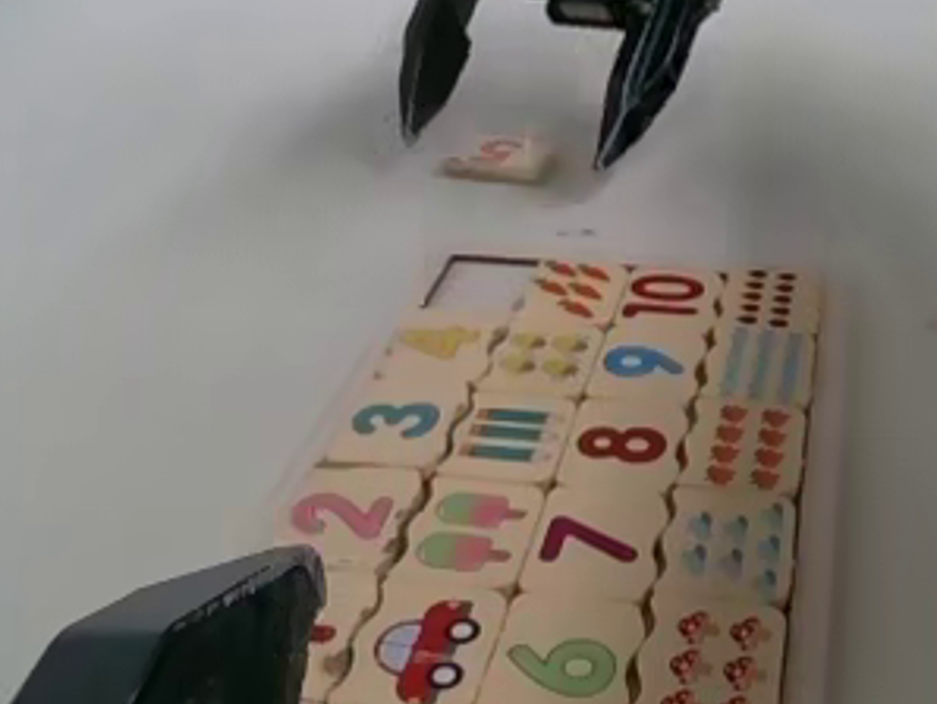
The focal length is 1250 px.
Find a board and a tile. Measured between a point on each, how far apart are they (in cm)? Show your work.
Board: pixel (602, 495), depth ≈ 28.3 cm
Tile: pixel (558, 674), depth ≈ 24.1 cm
Gap in the image plane ≈ 3.4 cm
Depth gap = 28.3 - 24.1 = 4.2 cm
Distance = √(gap in the image plane² + depth gap²) = √(3.4² + 4.2²) = 5.4 cm
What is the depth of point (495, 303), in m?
0.363
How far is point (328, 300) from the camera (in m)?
0.366
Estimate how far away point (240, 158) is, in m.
0.447
